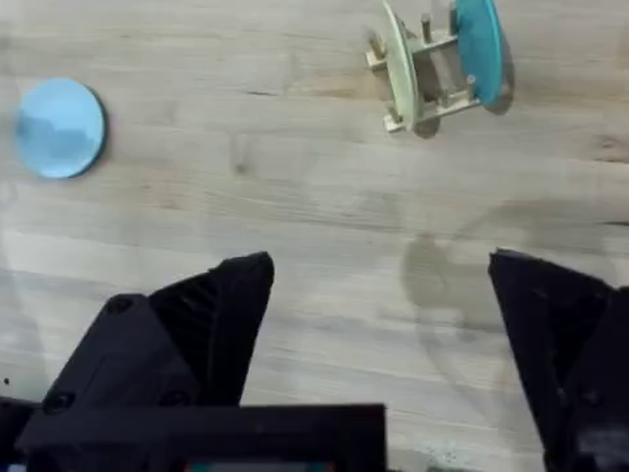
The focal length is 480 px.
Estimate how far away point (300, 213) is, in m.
0.513
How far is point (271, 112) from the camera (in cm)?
51.9
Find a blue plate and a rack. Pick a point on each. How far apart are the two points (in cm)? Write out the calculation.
Blue plate: pixel (60, 127), depth: about 55.6 cm
Rack: pixel (427, 72), depth: about 49.2 cm
Offset in the image plane: about 42.1 cm
Depth offset = 55.6 - 49.2 = 6.4 cm
Straight-line distance = sqrt(offset in the image plane^2 + depth offset^2) = sqrt(42.1^2 + 6.4^2) = 42.6 cm
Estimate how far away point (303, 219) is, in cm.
51.3
